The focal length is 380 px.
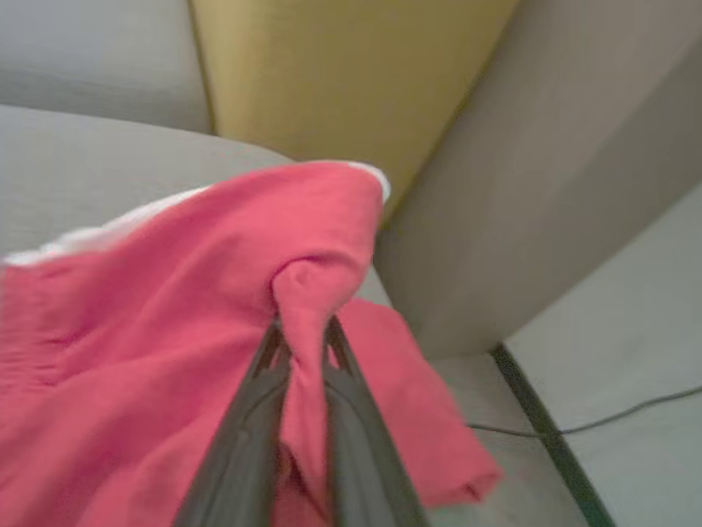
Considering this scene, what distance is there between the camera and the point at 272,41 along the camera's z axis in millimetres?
432

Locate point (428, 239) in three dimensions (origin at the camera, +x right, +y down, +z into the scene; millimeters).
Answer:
(119, -36, 618)

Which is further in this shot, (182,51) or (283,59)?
(182,51)

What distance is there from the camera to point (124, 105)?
1.406 feet

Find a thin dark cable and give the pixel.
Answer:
(652, 402)

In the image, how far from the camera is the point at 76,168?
0.872 ft

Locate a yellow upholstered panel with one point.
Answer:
(345, 69)

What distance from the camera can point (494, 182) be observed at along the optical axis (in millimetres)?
525

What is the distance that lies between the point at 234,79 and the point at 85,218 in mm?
349

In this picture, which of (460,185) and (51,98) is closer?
(51,98)

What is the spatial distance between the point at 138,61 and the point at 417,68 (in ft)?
1.136

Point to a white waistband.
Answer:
(107,233)

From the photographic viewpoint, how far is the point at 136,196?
0.270 meters

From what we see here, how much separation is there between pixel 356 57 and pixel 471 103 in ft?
0.598

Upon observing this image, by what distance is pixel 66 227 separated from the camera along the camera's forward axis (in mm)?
221

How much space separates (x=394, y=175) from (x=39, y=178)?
0.449 meters

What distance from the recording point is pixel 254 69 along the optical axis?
1.518ft

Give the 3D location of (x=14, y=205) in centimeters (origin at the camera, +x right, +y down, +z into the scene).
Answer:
(-21.3, -3.9, 21.6)

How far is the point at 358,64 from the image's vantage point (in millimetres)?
444
